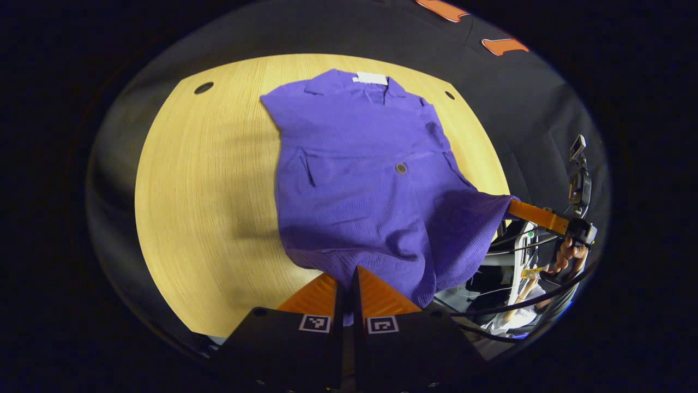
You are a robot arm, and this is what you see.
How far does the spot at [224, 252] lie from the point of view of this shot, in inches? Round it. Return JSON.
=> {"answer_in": 8}
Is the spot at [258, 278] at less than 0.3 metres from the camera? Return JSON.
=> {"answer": true}
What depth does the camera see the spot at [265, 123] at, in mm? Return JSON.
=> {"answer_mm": 280}
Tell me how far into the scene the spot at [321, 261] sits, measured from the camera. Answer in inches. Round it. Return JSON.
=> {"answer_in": 5}
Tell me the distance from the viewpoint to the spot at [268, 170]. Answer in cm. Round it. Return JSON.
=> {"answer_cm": 27}
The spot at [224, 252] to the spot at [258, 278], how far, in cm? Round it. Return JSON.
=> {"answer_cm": 7}
